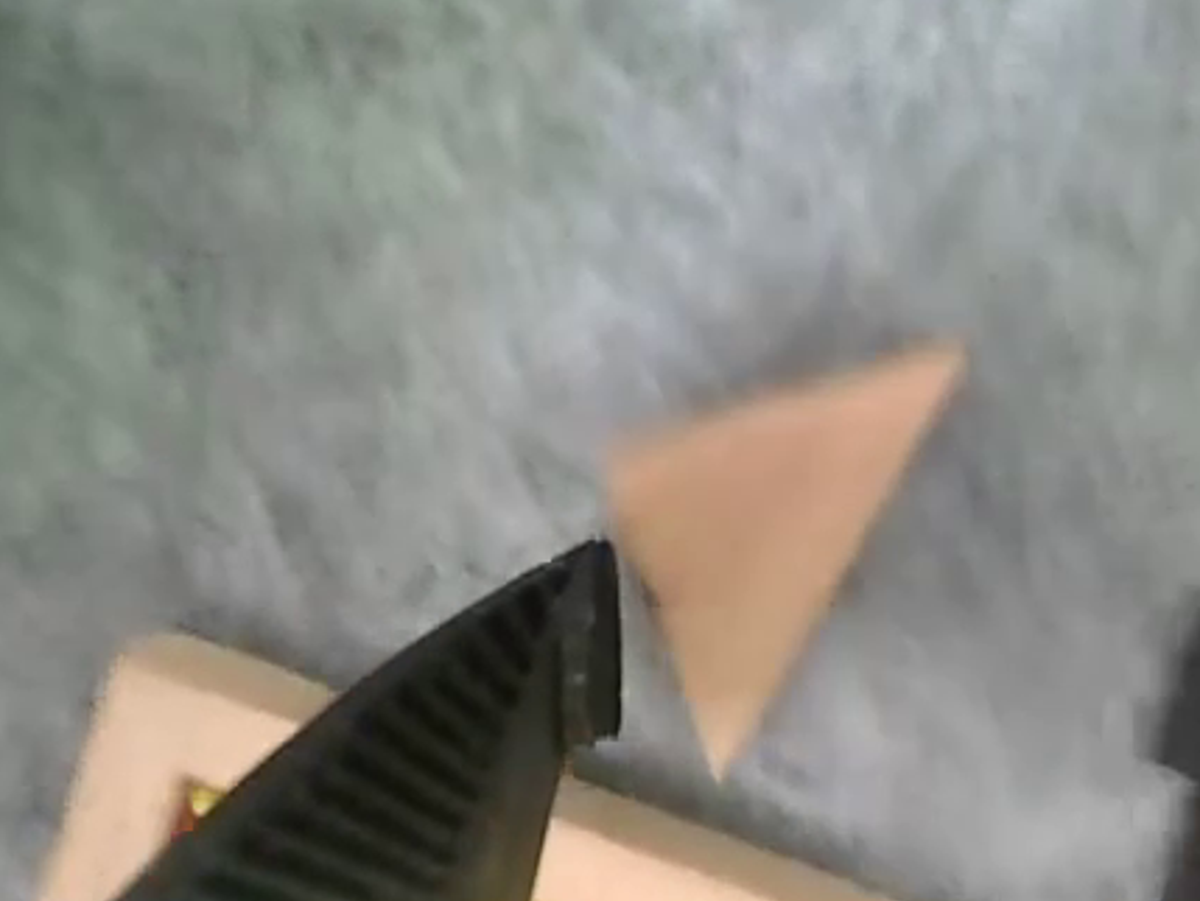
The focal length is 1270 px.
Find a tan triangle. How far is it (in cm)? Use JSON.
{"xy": [745, 510], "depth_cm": 12.6}
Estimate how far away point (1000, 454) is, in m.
0.127
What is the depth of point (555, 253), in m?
0.123
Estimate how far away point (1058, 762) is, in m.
0.135
